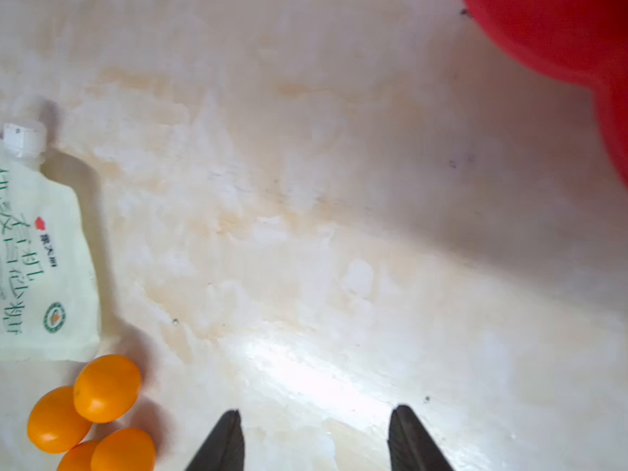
Q1. Quick check: is the orange at column 108, row 385 narrow enough for fingers that open to 0.02 metres? Write 1 for yes and 0 for no.
A1. 0

Q2. Left or right: in which direction does the orange at column 108, row 385 need to move to be horizontally centred, with the camera kept still?
A2. Right.

